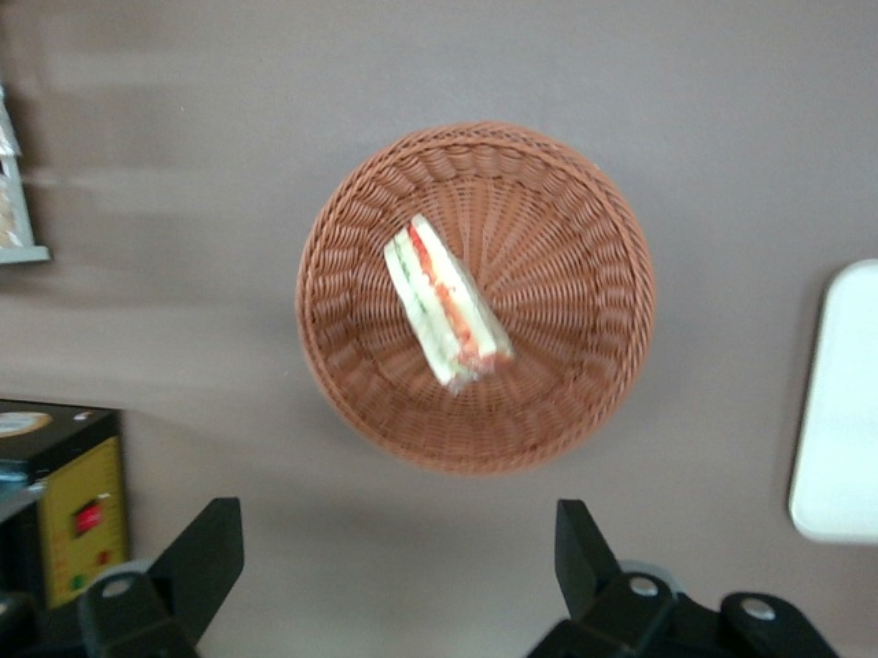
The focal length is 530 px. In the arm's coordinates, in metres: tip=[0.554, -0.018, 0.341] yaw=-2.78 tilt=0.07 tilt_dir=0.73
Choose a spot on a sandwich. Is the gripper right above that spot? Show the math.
Sandwich: pixel (443, 302)
Going straight down, the gripper lands at: (443, 352)
Error right in the image ≈ -0.001 m
Error up in the image ≈ 0.031 m
Image right, in the arm's axes = (cos(yaw), sin(yaw)) = (cos(-2.78), sin(-2.78)) = (-0.935, -0.354)
Image up, in the arm's axes = (-sin(yaw), cos(yaw)) = (0.354, -0.935)
Move = error right × image right + error up × image up = -0.001 × (-0.935, -0.354) + 0.031 × (0.354, -0.935) = (0.012, -0.029) m
Target = tip + move = (0.554, -0.018) + (0.012, -0.029) = (0.566, -0.047) m
Length of the move = √(0.012² + (-0.029)²) = 0.031 m
Lined up (within 0.02 m)? 0.031 ≥ 0.02, so no
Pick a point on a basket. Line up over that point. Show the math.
Basket: pixel (575, 273)
Going straight down, the gripper lands at: (443, 352)
Error right in the image ≈ 0.109 m
Error up in the image ≈ 0.046 m
Image right, in the arm's axes = (cos(yaw), sin(yaw)) = (cos(-2.78), sin(-2.78)) = (-0.935, -0.354)
Image up, in the arm's axes = (-sin(yaw), cos(yaw)) = (0.354, -0.935)
Move = error right × image right + error up × image up = 0.109 × (-0.935, -0.354) + 0.046 × (0.354, -0.935) = (-0.086, -0.082) m
Target = tip + move = (0.554, -0.018) + (-0.086, -0.082) = (0.468, -0.100) m
Length of the move = √((-0.086)² + (-0.082)²) = 0.119 m
Already lined up (within 0.02 m)? 0.119 ≥ 0.02, so no
